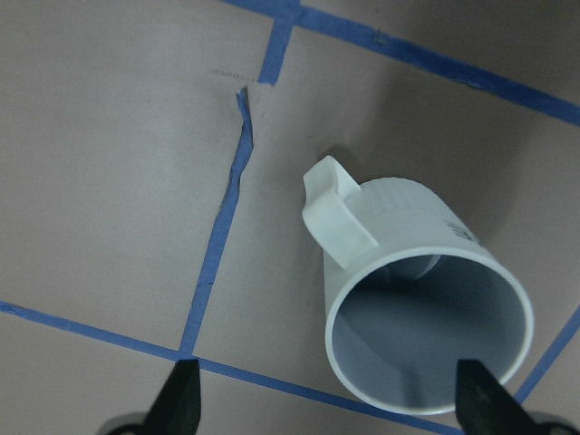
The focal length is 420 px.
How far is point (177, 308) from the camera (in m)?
0.257
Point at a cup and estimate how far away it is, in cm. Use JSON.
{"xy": [420, 298], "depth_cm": 22.3}
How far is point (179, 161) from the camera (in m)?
0.214
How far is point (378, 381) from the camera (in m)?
0.177
